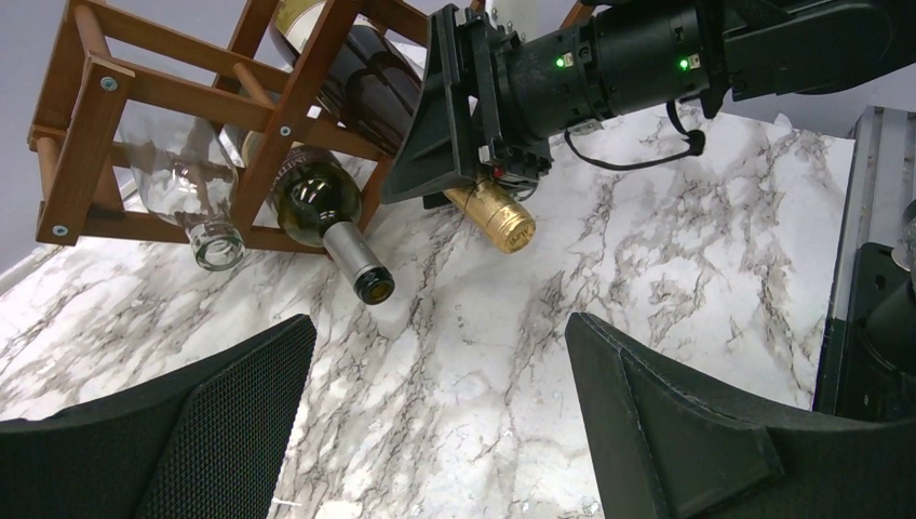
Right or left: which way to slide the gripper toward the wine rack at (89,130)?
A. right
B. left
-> B
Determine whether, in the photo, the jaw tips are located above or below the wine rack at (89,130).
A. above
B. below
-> B
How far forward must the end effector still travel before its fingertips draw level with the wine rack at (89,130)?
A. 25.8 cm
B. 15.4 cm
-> B
